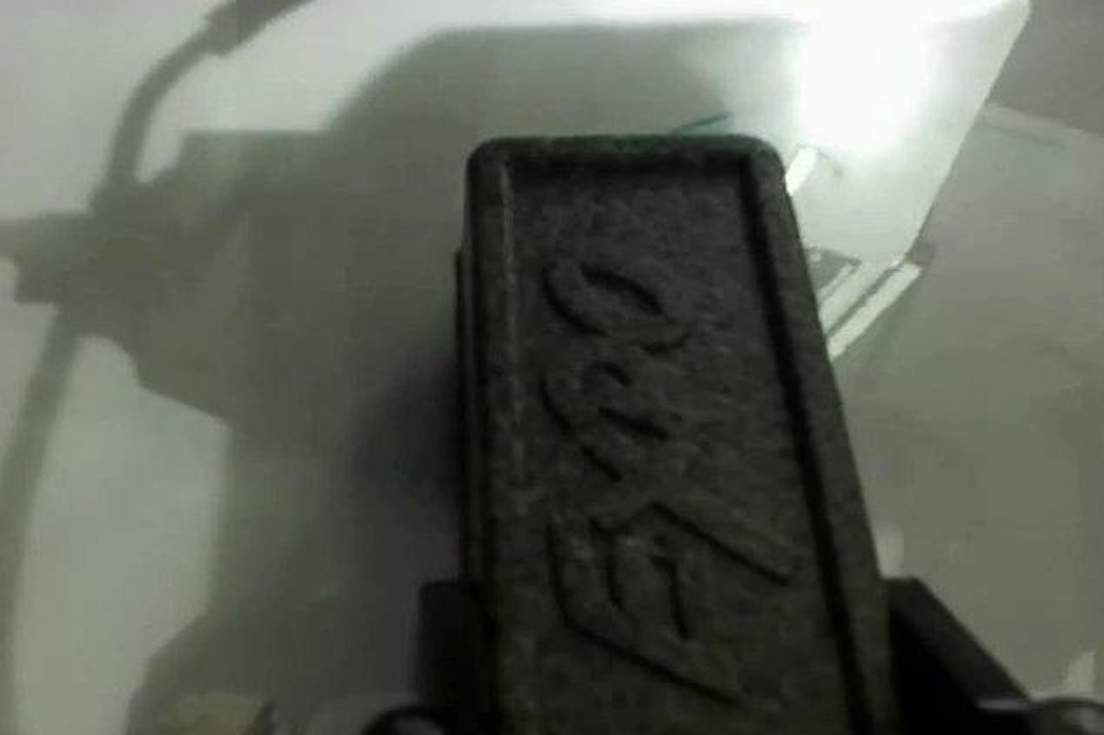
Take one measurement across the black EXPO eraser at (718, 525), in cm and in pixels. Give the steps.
Real span: about 4.8 cm
Edge pixels: (466, 570), (861, 500)
Span in pixels = sqrt((861 - 466)^2 + (570 - 500)^2) = 401 px
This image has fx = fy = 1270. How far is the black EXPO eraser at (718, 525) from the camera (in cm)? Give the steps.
Distance = focal length * real span / span in pixels = 1270 * 4.8 / 401 = 15.2 cm
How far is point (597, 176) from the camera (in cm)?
17.8
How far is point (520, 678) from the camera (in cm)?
13.7
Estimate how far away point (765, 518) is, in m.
0.15
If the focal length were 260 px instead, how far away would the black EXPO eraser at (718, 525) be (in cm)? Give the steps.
Distance = focal length * real span / span in pixels = 260 * 4.8 / 401 = 3.1 cm
